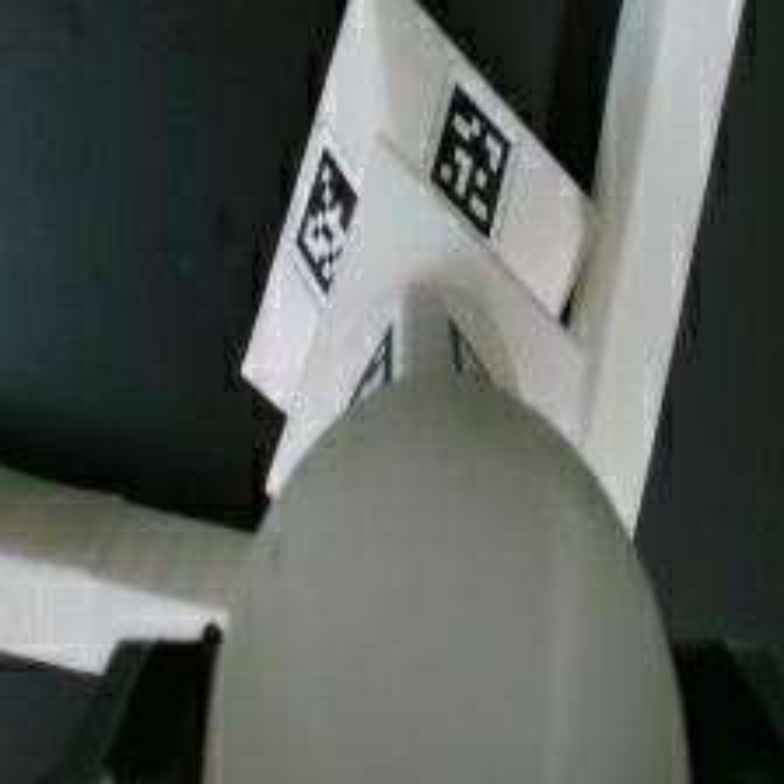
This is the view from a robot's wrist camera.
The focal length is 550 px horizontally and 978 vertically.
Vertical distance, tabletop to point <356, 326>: 58 mm
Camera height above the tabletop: 186 mm
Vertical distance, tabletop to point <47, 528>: 17 mm
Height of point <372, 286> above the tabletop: 57 mm
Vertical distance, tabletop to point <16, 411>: 0 mm
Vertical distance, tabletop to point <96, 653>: 31 mm
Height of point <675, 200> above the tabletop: 31 mm
